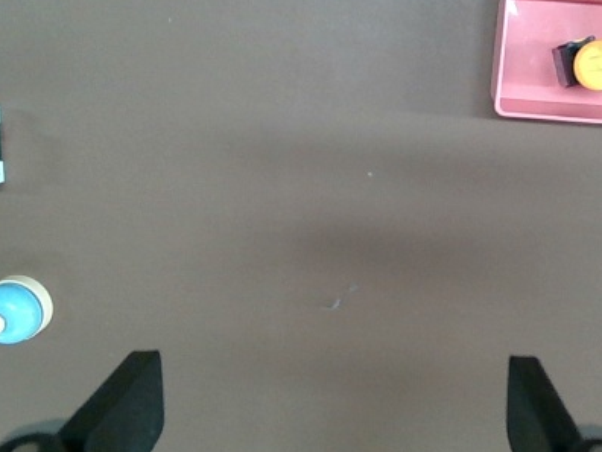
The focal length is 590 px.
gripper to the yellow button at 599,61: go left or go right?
right
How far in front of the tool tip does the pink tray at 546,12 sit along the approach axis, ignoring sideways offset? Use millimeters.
377mm
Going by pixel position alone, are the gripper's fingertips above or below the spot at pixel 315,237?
below
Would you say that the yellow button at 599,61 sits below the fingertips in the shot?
no
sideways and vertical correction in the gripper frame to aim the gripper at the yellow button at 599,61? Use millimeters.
184mm to the right / 98mm up
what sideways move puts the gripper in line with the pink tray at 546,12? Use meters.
0.163m to the right
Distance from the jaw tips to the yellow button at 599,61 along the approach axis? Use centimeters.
30.1cm
